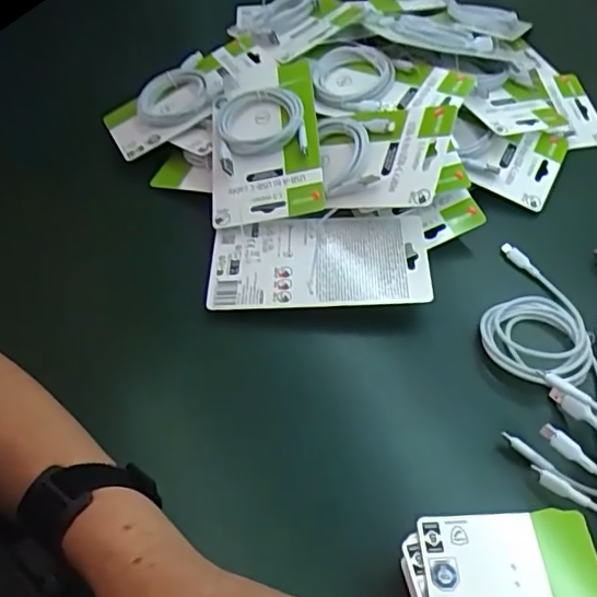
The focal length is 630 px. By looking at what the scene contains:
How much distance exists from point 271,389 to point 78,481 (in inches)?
9.74

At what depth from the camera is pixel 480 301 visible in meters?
0.531

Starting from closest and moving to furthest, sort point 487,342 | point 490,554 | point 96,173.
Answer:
point 490,554 → point 487,342 → point 96,173

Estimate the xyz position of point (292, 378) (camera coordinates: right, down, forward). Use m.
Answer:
(-0.005, 0.069, 0.541)

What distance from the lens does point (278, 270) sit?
1.736ft

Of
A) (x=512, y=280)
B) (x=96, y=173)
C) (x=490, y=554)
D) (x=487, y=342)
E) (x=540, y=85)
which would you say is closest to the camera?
(x=490, y=554)

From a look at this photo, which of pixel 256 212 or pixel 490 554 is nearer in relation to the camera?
pixel 490 554

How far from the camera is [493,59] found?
0.638m

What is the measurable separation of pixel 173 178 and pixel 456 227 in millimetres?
265

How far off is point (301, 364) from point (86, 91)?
350mm

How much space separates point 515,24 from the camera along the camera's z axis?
28.39 inches

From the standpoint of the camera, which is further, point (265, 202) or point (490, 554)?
point (265, 202)

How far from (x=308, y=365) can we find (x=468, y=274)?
0.545ft

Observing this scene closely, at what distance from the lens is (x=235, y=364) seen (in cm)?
54.4

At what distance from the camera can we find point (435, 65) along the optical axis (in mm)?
626

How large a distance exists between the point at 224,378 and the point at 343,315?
0.123 m

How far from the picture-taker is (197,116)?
607 mm

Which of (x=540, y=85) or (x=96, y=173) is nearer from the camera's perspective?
(x=96, y=173)

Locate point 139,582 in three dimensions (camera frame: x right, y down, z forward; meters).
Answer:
(-0.071, 0.126, 0.280)

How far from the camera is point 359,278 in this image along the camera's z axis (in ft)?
1.694

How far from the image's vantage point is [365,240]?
55.1 cm

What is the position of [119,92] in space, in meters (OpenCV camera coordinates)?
(-0.180, -0.208, 0.636)

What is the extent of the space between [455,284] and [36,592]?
1.283 feet
